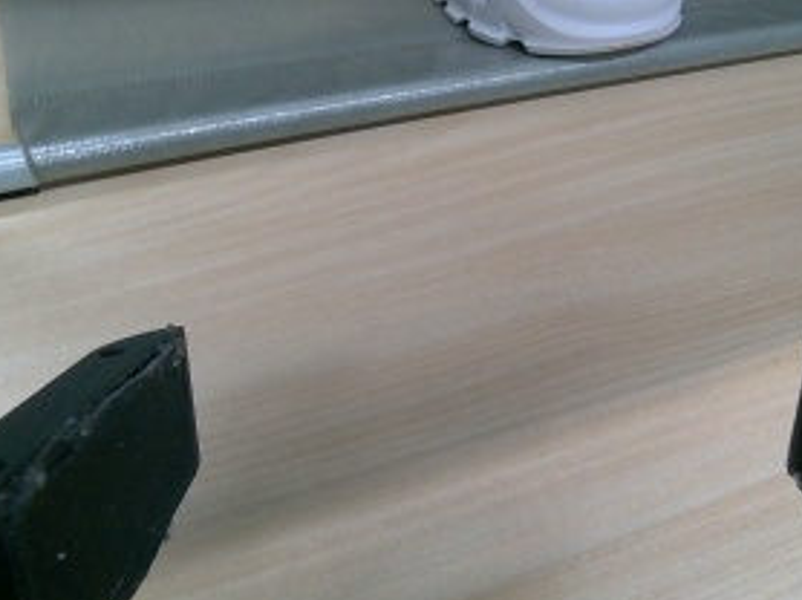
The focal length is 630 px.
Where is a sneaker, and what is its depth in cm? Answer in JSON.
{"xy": [569, 12], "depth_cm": 19.2}
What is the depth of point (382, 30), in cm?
20.8
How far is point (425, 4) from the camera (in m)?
0.218
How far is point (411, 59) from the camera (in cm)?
20.1
